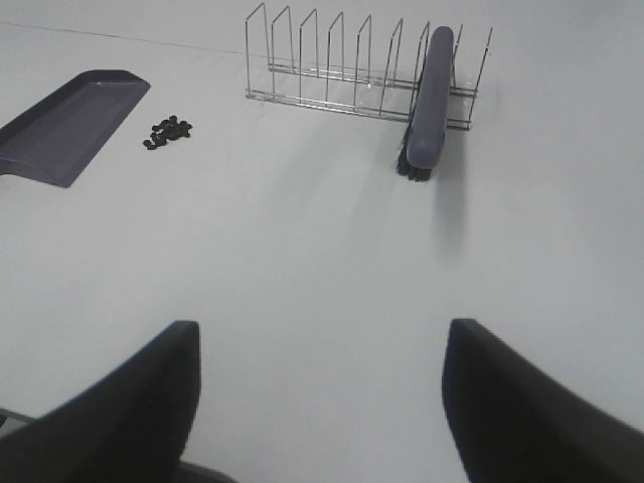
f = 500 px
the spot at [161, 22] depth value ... 82.7 centimeters
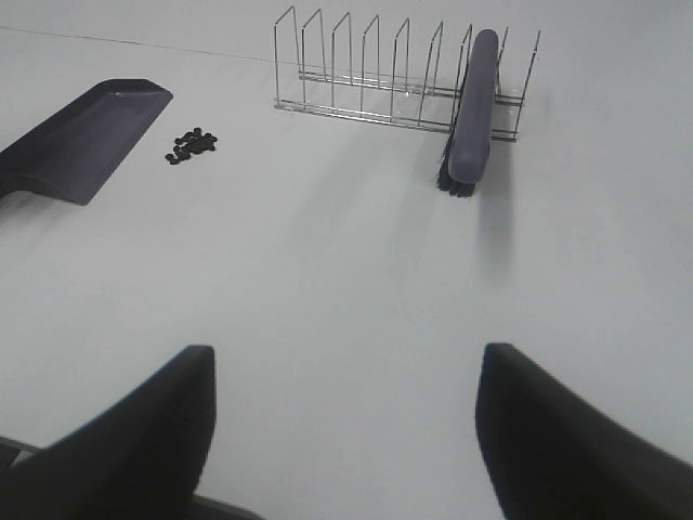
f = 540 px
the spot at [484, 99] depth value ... 48.4 centimeters
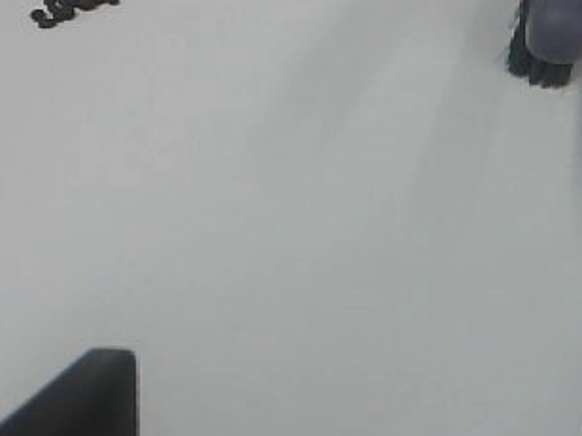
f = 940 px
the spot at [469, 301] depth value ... 44.6 centimeters
